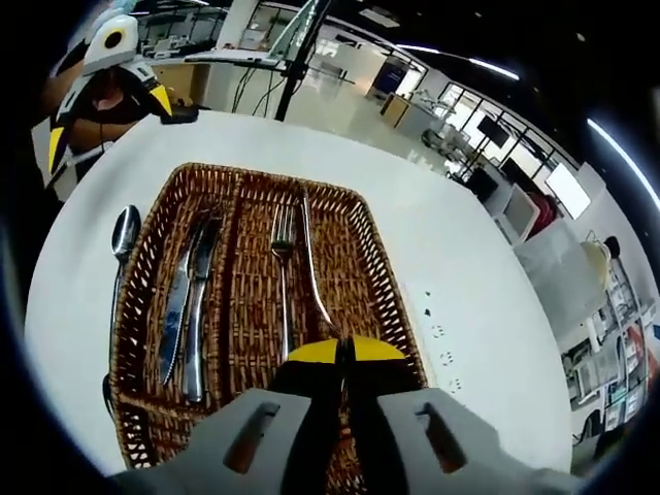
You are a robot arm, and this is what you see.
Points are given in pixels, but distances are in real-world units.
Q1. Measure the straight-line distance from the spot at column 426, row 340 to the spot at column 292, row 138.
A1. ~0.471 m

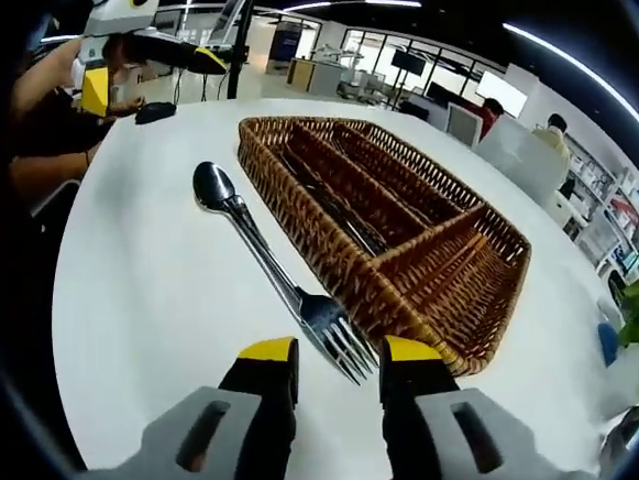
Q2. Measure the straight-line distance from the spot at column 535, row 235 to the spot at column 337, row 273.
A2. ~0.548 m

